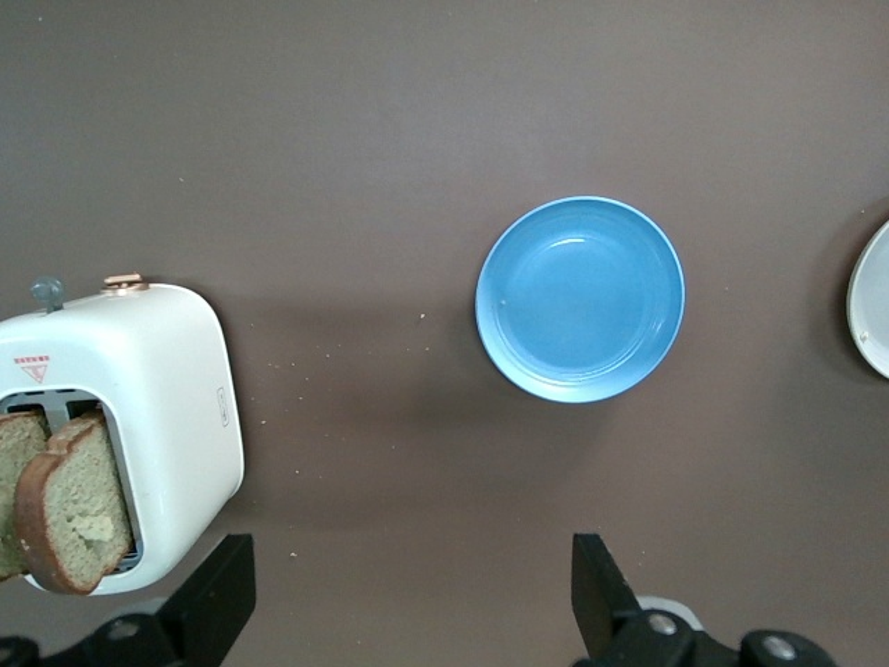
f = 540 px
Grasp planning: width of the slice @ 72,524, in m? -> 0.075
